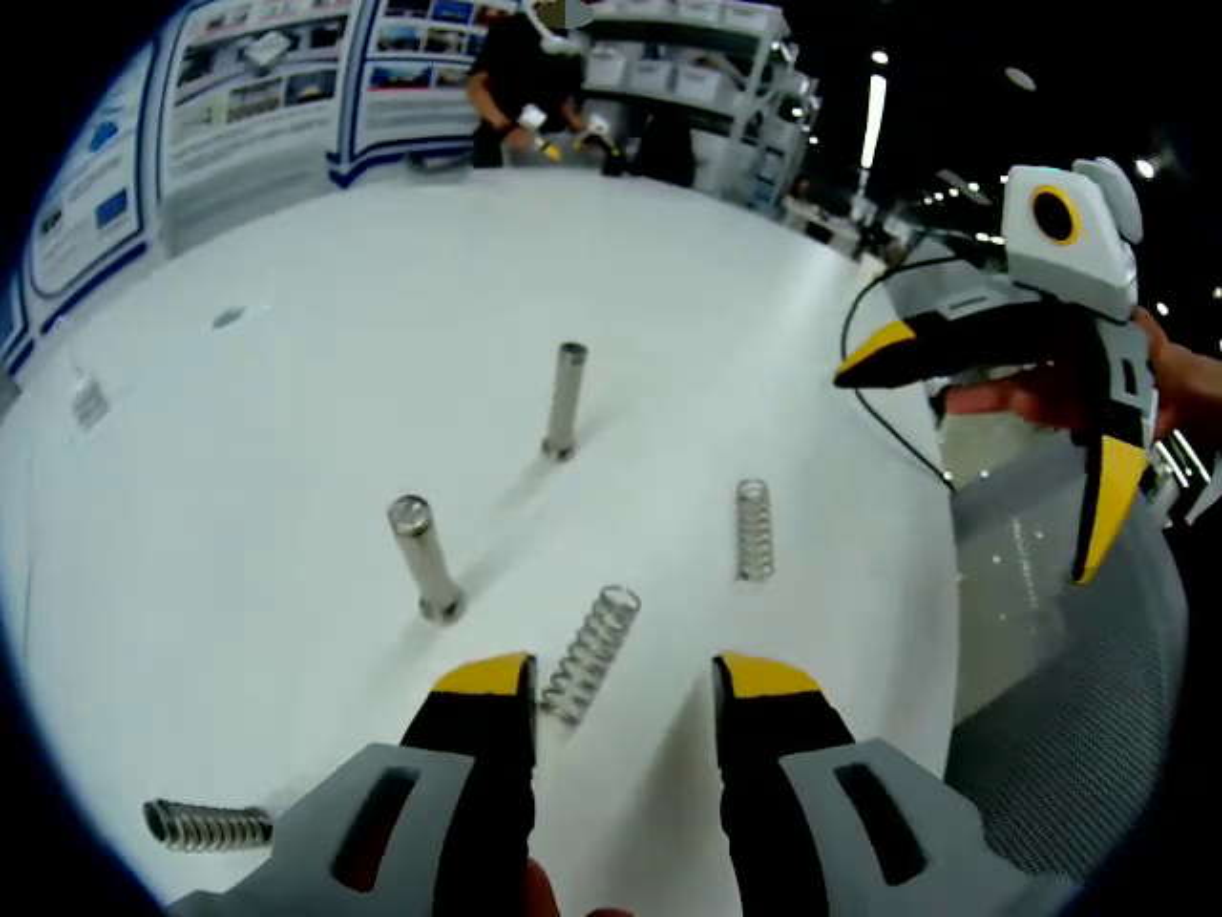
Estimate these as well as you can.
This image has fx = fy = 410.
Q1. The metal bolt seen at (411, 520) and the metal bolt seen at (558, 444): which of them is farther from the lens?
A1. metal bolt seen at (558, 444)

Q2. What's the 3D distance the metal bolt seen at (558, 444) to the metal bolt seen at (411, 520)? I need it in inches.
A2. 4.0

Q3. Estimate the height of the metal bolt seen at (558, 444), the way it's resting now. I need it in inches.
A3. 2.3

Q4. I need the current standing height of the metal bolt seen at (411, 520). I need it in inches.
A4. 2.3

